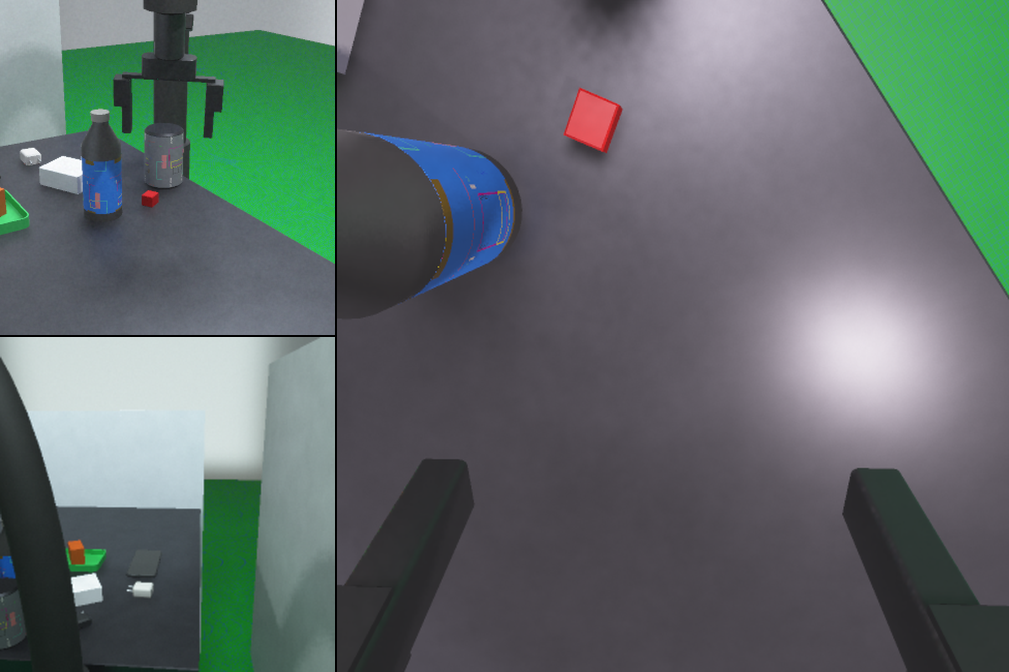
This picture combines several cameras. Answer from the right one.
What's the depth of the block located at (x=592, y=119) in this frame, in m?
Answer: 0.270
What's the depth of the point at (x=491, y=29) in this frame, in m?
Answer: 0.277
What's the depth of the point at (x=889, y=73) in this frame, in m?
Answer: 0.921
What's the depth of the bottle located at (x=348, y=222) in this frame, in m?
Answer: 0.158
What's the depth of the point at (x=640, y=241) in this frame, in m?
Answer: 0.308
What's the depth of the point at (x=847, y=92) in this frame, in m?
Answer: 0.287
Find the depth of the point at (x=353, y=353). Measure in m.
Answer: 0.327
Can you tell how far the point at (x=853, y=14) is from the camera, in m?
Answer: 0.896
